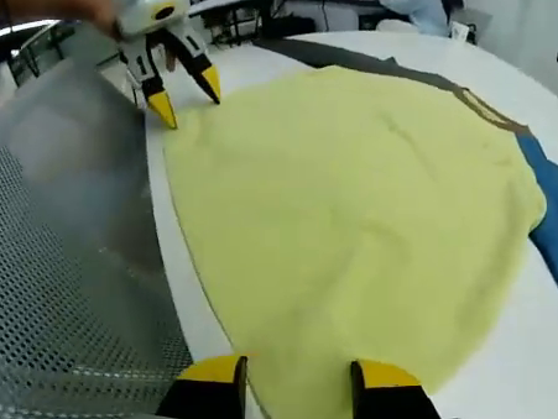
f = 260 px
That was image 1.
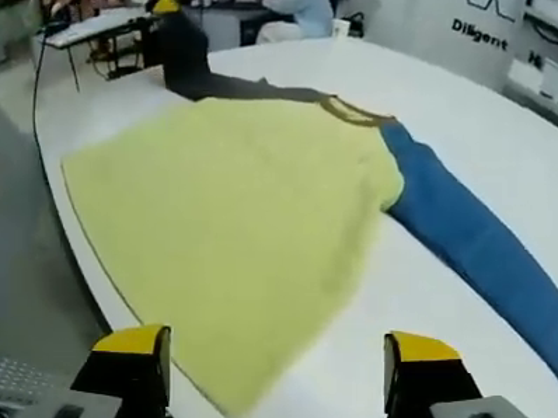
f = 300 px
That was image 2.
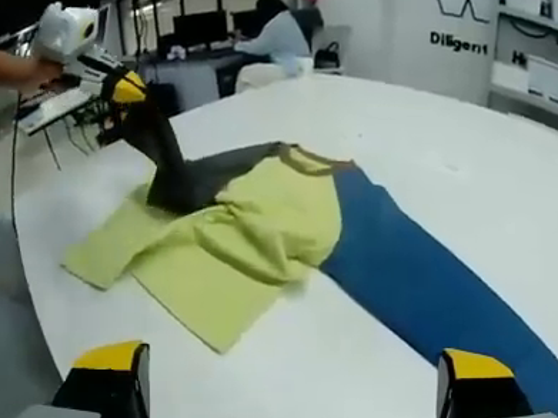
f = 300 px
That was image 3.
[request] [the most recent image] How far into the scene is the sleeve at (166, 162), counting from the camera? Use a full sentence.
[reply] The depth of the sleeve at (166, 162) is 39.1 cm.
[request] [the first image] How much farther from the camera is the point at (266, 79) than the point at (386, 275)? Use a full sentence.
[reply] Relative to the point at (386, 275), the point at (266, 79) is further back by 21.1 cm.
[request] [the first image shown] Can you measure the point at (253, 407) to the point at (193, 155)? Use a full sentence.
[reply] The straight-line distance between the point at (253, 407) and the point at (193, 155) is 21.4 cm.
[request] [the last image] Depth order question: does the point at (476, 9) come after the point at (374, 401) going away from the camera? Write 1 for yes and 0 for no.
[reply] 1
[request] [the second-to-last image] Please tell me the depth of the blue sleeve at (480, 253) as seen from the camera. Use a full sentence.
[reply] Seen from the camera, the blue sleeve at (480, 253) lies at a depth of 25.0 cm.
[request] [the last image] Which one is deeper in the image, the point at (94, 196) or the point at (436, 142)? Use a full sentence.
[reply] Of the point at (436, 142) and the point at (94, 196), the camera is farther from the point at (436, 142).
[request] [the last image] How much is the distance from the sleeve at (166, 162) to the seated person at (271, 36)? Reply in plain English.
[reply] Straight-line distance, the sleeve at (166, 162) to the seated person at (271, 36): 202.5 cm.
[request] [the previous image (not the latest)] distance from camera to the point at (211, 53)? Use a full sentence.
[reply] The point at (211, 53) appears at a camera distance of 72.4 cm.
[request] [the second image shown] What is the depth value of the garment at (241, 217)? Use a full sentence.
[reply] The photo places the garment at (241, 217) at a depth of 27.2 cm.
